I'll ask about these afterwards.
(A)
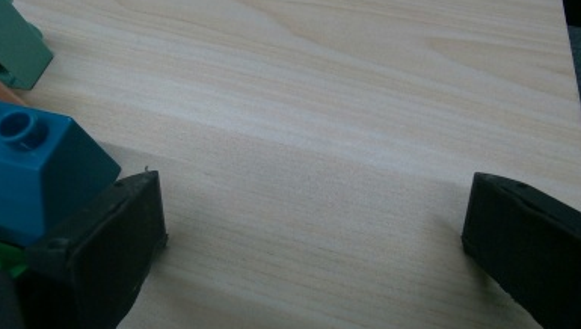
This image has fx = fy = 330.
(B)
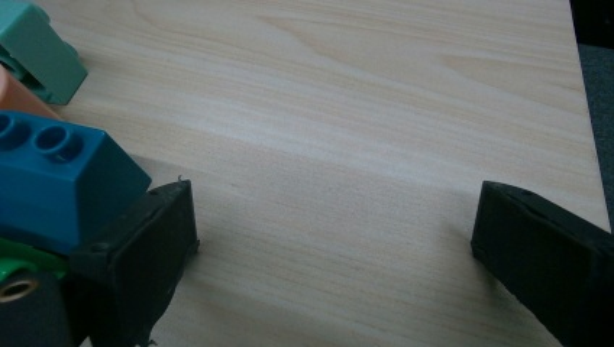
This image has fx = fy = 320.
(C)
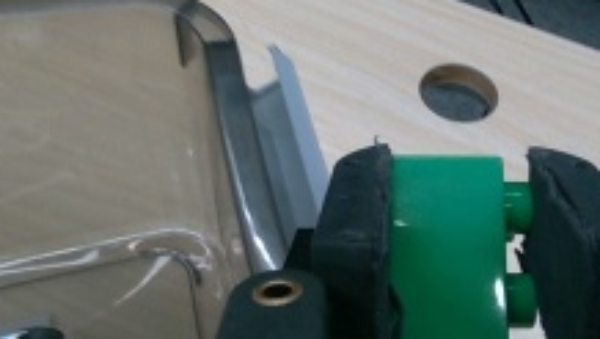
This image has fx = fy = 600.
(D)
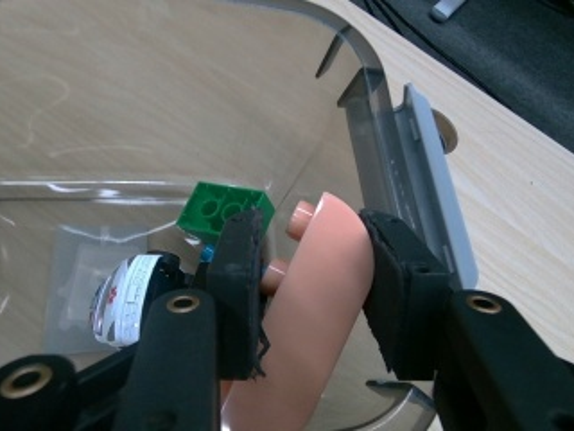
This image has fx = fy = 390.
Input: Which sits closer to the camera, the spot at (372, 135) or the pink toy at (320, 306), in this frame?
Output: pink toy at (320, 306)
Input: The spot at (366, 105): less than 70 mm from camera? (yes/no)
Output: no
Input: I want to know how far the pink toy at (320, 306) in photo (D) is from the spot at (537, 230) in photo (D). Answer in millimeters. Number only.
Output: 300
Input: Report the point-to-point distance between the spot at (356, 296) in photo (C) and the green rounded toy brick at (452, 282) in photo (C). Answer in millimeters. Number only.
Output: 23
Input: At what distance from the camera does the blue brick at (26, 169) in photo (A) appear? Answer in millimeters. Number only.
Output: 76
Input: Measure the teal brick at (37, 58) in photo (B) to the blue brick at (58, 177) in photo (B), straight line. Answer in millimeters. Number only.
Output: 65
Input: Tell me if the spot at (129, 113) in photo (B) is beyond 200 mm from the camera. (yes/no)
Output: no
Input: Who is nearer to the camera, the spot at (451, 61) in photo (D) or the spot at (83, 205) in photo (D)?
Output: spot at (83, 205) in photo (D)
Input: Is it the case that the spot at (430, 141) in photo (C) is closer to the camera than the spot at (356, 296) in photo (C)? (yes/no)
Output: no
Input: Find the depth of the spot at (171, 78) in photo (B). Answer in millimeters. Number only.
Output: 134
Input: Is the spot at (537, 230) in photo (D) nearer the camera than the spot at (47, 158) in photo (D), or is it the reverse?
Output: spot at (47, 158) in photo (D)
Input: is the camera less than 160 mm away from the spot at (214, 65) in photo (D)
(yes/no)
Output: no
